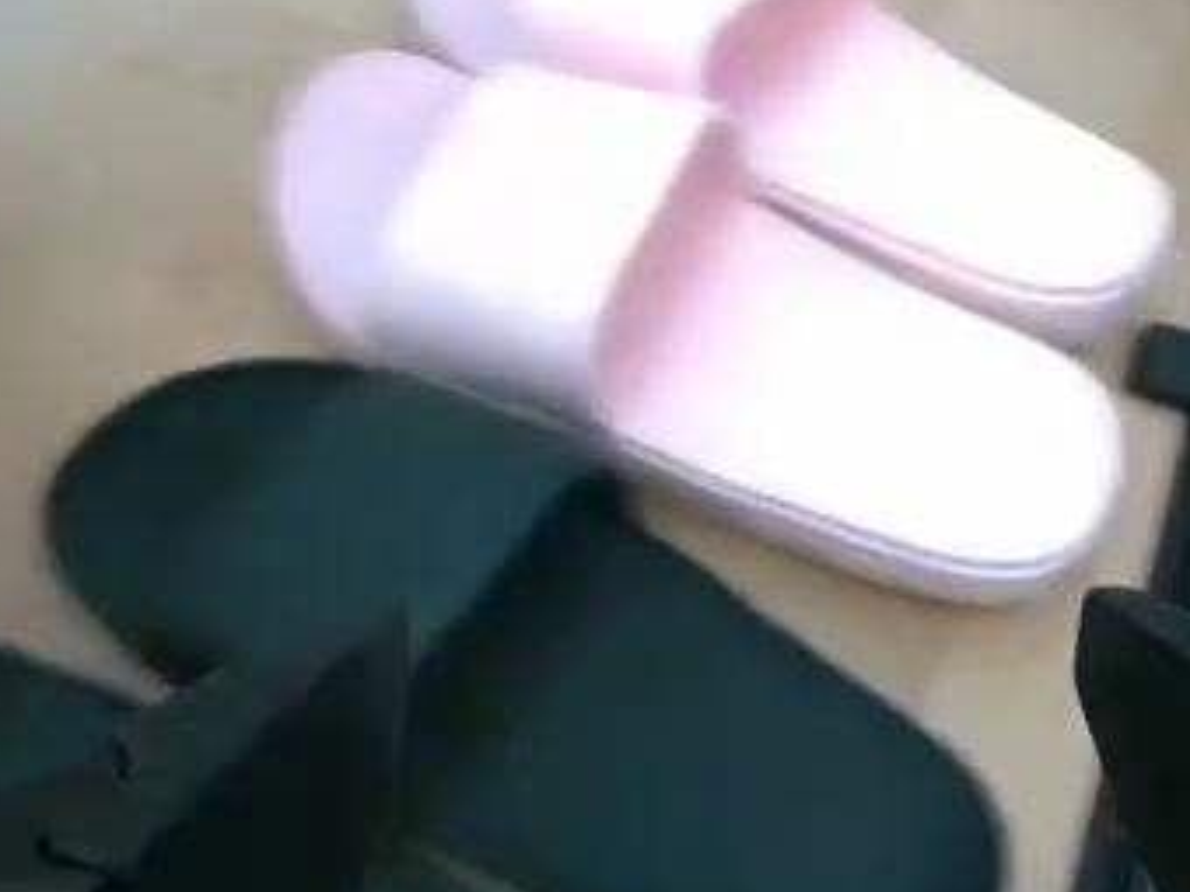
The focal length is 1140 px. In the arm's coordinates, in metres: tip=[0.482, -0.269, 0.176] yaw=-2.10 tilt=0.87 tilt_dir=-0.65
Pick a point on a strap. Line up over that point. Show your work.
Strap: pixel (383, 522)
Spot straight below the gripper: (610, 885)
Gap right in the picture ≈ -0.052 m
Gap up in the picture ≈ 0.068 m
Picture right, in the arm's axes = (cos(yaw), sin(yaw)) = (cos(-2.10), sin(-2.10)) = (-0.505, -0.863)
Picture up, in the arm's axes = (-sin(yaw), cos(yaw)) = (0.863, -0.505)
Move = gap right × picture right + gap up × picture up = -0.052 × (-0.505, -0.863) + 0.068 × (0.863, -0.505) = (0.085, 0.011) m
Goal = tip + move = (0.482, -0.269) + (0.085, 0.011) = (0.567, -0.258) m
Length of the move = √(0.085² + 0.011²) = 0.086 m
Lined up before the move (within 0.02 m)? 0.086 ≥ 0.02, so no
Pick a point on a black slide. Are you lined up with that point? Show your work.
Black slide: pixel (656, 767)
Spot straight below the gripper: (610, 885)
Gap right in the picture ≈ 0.010 m
Gap up in the picture ≈ 0.026 m
Picture right, in the arm's axes = (cos(yaw), sin(yaw)) = (cos(-2.10), sin(-2.10)) = (-0.505, -0.863)
Picture up, in the arm's axes = (-sin(yaw), cos(yaw)) = (0.863, -0.505)
Move = gap right × picture right + gap up × picture up = 0.010 × (-0.505, -0.863) + 0.026 × (0.863, -0.505) = (0.017, -0.022) m
Goal = tip + move = (0.482, -0.269) + (0.017, -0.022) = (0.499, -0.291) m
Length of the move = √(0.017² + (-0.022)²) = 0.028 m
Lined up (within 0.02 m)? 0.028 ≥ 0.02, so no
